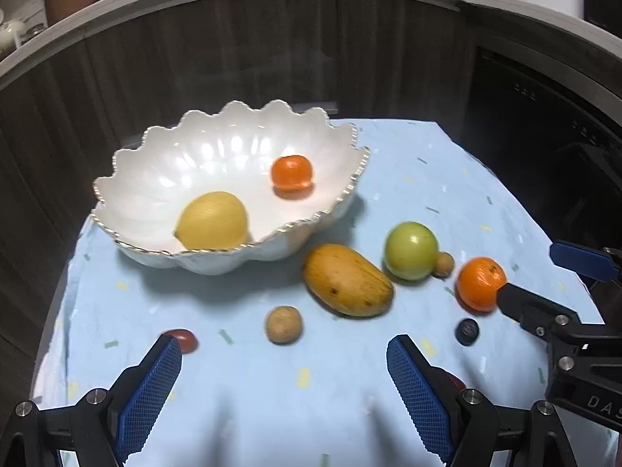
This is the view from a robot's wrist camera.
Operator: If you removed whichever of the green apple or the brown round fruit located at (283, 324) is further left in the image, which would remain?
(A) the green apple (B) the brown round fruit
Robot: A
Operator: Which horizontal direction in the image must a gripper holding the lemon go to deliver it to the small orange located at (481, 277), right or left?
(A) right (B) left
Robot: A
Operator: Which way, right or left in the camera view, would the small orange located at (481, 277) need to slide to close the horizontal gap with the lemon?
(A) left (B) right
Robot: A
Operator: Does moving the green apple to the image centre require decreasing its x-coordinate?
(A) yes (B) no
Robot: A
